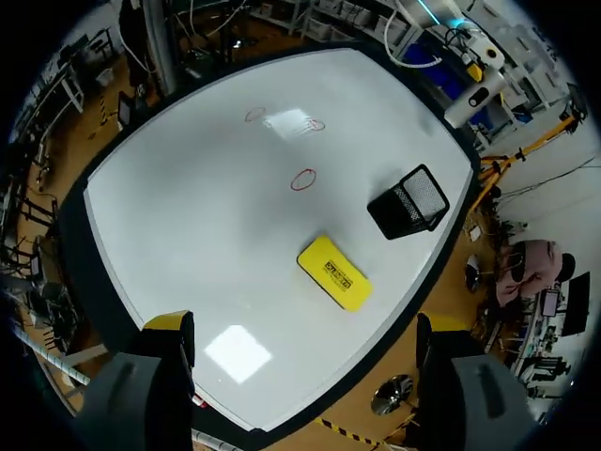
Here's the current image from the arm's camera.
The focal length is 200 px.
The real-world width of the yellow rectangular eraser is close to 4.9 centimeters.
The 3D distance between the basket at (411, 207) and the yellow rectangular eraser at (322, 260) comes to 13.5 centimeters.
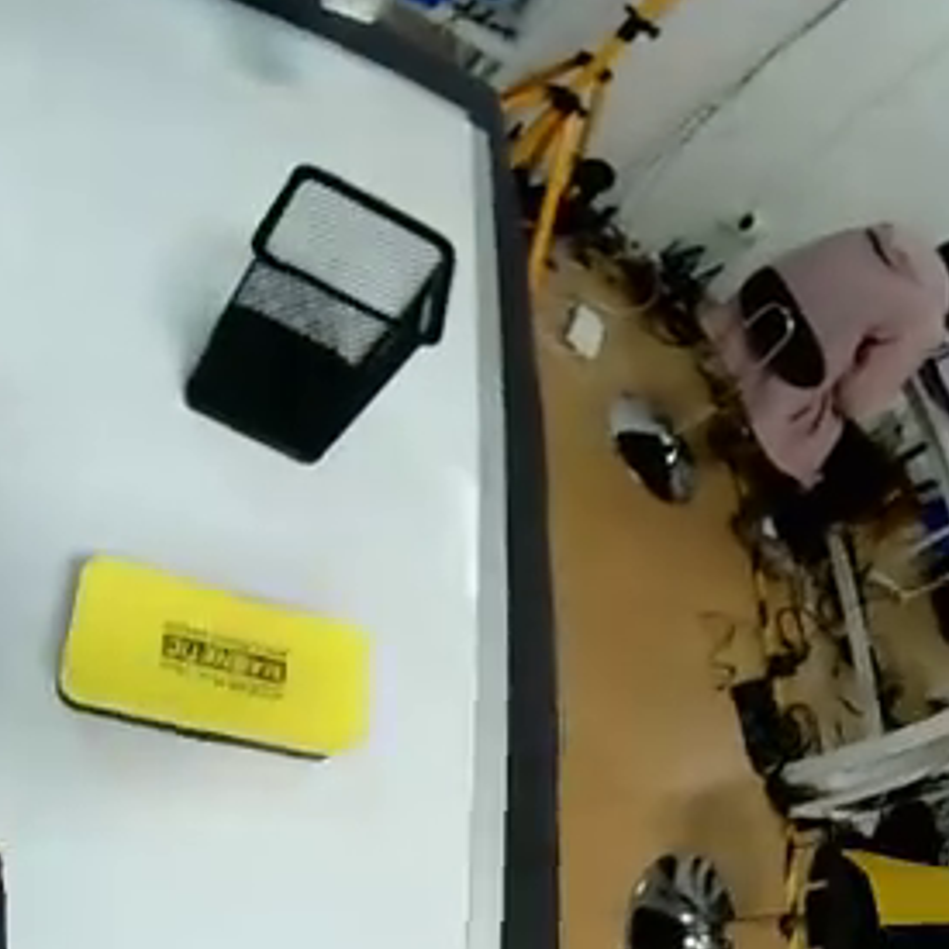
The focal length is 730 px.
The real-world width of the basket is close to 6.8 centimeters.
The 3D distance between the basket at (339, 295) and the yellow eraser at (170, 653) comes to 13.7 centimeters.
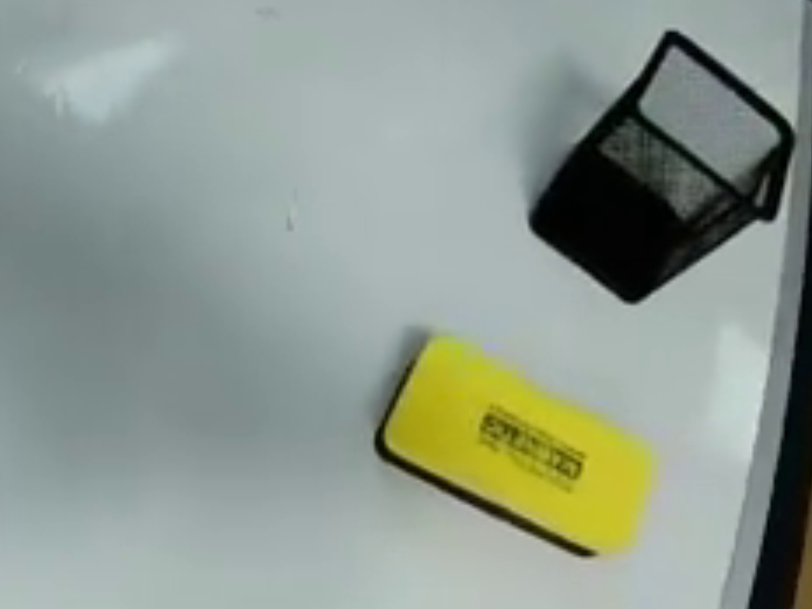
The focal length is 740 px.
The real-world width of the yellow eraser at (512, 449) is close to 5.3 centimeters.
